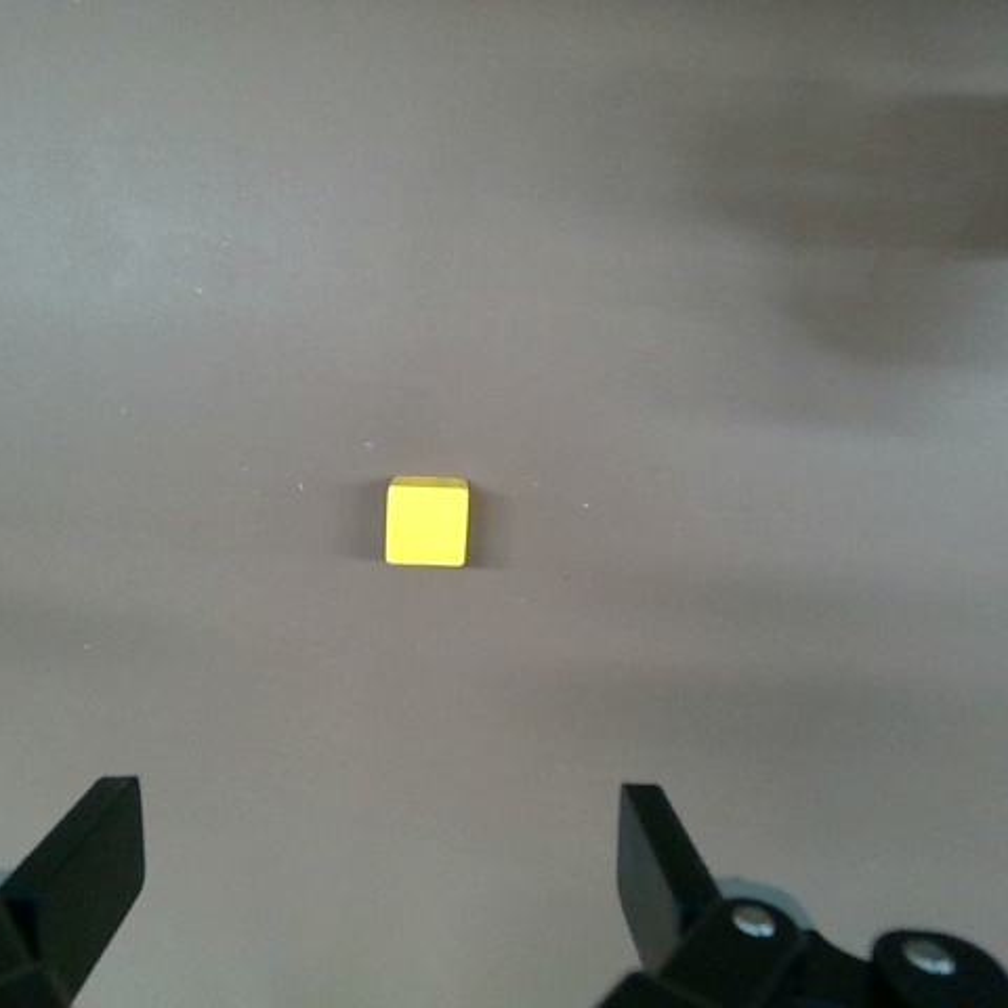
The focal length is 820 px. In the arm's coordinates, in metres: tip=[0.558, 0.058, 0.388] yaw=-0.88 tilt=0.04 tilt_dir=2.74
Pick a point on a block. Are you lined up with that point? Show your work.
Block: pixel (427, 523)
Spot straight below the gripper: (439, 530)
Error right in the picture ≈ -0.007 m
Error up in the picture ≈ 0.004 m
Picture right, in the arm's axes = (cos(yaw), sin(yaw)) = (cos(-0.88), sin(-0.88)) = (0.637, -0.771)
Picture up, in the arm's axes = (-sin(yaw), cos(yaw)) = (0.771, 0.637)
Move = error right × picture right + error up × picture up = -0.007 × (0.637, -0.771) + 0.004 × (0.771, 0.637) = (-0.001, 0.008) m
Goal = tip + move = (0.558, 0.058) + (-0.001, 0.008) = (0.557, 0.066) m
Distance to move = √((-0.001)² + 0.008²) = 0.008 m
Lined up (within 0.02 m)? 0.008 < 0.02, so yes
